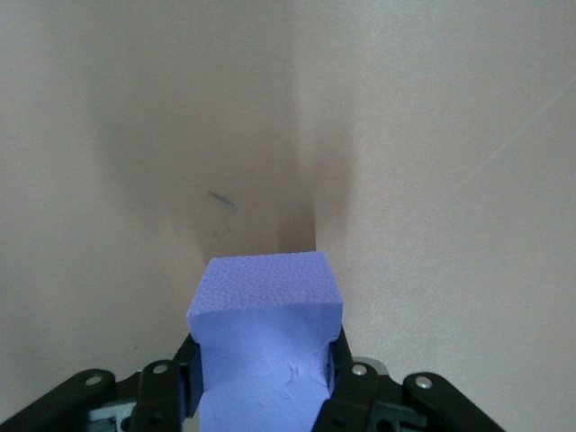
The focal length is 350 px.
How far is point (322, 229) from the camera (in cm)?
20.5
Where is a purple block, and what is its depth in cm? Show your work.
Location: (265, 314)
Edge pixels: (198, 342), (329, 342)
Apparent size = 329 - 198 = 131 px
Real size: about 5.1 cm
Distance = focal length * real size / apparent size = 350 * 5.1 / 131 = 13.6 cm
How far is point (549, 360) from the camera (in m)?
0.212
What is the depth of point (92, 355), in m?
0.238
